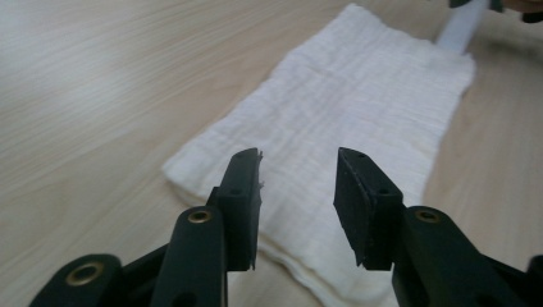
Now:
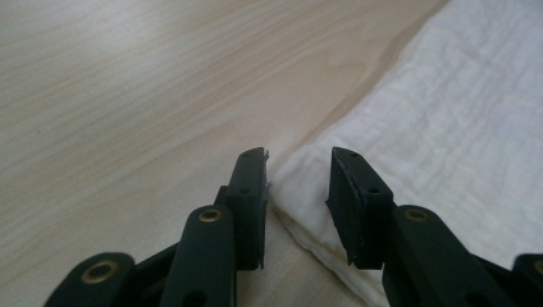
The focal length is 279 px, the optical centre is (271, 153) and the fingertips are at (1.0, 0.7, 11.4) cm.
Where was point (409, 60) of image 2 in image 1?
[271, 77]
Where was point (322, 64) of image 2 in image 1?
[208, 88]
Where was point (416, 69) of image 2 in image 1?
[273, 82]
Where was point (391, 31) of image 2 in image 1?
[265, 62]
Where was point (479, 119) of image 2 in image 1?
[322, 111]
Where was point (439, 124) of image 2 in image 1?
[289, 115]
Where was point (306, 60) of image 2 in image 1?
[195, 86]
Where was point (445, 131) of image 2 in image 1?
[292, 118]
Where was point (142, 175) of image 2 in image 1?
[54, 175]
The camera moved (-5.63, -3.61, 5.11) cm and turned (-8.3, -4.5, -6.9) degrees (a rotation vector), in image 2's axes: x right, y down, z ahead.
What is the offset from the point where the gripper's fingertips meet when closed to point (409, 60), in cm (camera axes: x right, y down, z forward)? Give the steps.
In image 1: (271, 77)
Lens distortion: small
With the camera's turn undone = (271, 77) rotated by (8.3, 4.5, 6.9) degrees = (306, 33)
Shift in x = 306 - 409 = -103 px
Pixels from centre = 306 - 271 = 35 px
Depth = (focal length * move right - pixels from centre * move ahead) / shift = (279 * (-5.63) - 35 * 5.11) / (-103) = (-1570.77 - 178.85) / (-103) = -1749.62 / (-103) = 17.0 cm
Right of the camera = (x - centre x) * depth / focal length = (409 - 271) * 17.0 / 279 = 8.4 cm
Down from the camera = (y - centre y) * depth / focal length = (60 - 153) * 17.0 / 279 = -5.7 cm
Offset = (right, down, depth) - fingertips = (8.4, -5.7, 17.0) - (1.0, 0.7, 11.4) = (7.4, -6.4, 5.6) cm
Between the fingers? no
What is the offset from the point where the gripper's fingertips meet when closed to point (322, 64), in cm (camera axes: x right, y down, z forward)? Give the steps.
In image 1: (208, 88)
Lens distortion: small
With the camera's turn undone = (208, 88) rotated by (8.3, 4.5, 6.9) degrees = (239, 39)
Shift in x = 239 - 322 = -83 px
Pixels from centre = 239 - 271 = -32 px
Depth = (focal length * move right - pixels from centre * move ahead) / shift = (279 * (-5.63) - (-32) * 5.11) / (-83) = (-1570.77 - (-163.52)) / (-83) = -1407.25 / (-83) = 17.0 cm
Right of the camera = (x - centre x) * depth / focal length = (322 - 271) * 17.0 / 279 = 3.1 cm
Down from the camera = (y - centre y) * depth / focal length = (64 - 153) * 17.0 / 279 = -5.4 cm
Offset = (right, down, depth) - fingertips = (3.1, -5.4, 17.0) - (1.0, 0.7, 11.4) = (2.1, -6.1, 5.6) cm
Between the fingers? no
